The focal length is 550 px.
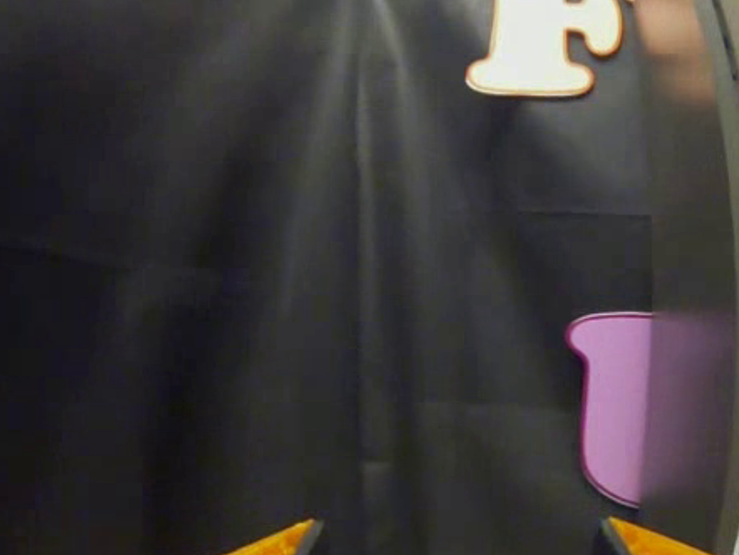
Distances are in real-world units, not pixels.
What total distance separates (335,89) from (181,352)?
433 millimetres

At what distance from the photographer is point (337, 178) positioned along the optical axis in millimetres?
632

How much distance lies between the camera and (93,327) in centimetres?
31.9

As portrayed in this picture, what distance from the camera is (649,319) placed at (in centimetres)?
54.5

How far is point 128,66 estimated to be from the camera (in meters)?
0.341

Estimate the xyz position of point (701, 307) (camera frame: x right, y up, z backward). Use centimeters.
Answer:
(24.5, -2.5, -34.2)

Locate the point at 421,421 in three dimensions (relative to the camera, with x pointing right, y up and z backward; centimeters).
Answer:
(6.1, -20.3, -64.0)

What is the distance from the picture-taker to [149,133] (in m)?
0.369

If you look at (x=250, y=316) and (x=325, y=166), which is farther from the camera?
(x=325, y=166)

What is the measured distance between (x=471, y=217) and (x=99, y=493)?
1.756 feet

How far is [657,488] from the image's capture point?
0.420 metres

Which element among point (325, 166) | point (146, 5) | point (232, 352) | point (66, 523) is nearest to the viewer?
point (66, 523)

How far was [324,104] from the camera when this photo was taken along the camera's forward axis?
62.3 centimetres

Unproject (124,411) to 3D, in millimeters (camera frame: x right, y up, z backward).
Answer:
(-173, -101, -333)

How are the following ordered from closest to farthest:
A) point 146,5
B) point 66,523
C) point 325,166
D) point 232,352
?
point 66,523 → point 146,5 → point 232,352 → point 325,166

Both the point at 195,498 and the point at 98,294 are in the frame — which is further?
the point at 195,498

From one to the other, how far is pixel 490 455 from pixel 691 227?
0.394 m

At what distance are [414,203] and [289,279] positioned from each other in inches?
9.09

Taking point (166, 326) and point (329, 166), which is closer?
point (166, 326)

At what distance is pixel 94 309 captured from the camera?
32.3cm

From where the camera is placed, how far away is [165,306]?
382 mm

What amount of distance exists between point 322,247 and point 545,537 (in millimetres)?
483

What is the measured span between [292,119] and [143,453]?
40.2 cm
